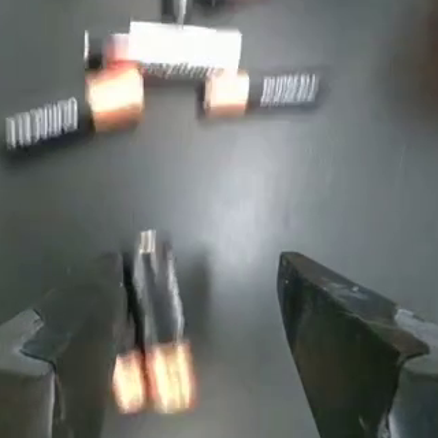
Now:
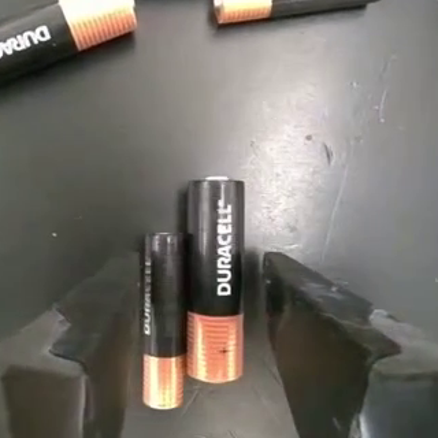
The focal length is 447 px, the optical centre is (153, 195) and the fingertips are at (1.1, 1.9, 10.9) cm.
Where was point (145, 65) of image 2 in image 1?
[145, 143]
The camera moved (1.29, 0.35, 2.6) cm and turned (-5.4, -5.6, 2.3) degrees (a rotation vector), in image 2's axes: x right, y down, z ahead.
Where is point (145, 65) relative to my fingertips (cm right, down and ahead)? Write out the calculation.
Match in image 1: (145, 143)
Lens distortion: small
With the camera's turn undone = (145, 143) rotated by (5.4, 5.6, -2.3) degrees = (186, 99)
Parallax in x = 186 - 145 = 41 px
Pixels from centre = 186 - 153 = 33 px
Depth = (focal length · move right - pixels from centre · move ahead) / parallax = (447 · 1.29 - 33 · 2.6) / 41 = (576.63 - 85.8) / 41 = 490.83 / 41 = 12.0 cm
Right of the camera = (x - centre x) · depth / focal length = (145 - 153) · 12.0 / 447 = -0.2 cm
Down from the camera = (y - centre y) · depth / focal length = (65 - 195) · 12.0 / 447 = -3.5 cm
From the fingertips = (right, down, depth) - fingertips = (-0.2, -3.5, 12.0) - (1.1, 1.9, 10.9) = (-1.3, -5.4, 1.1) cm
If I closed now, would that point be between the fingertips? no
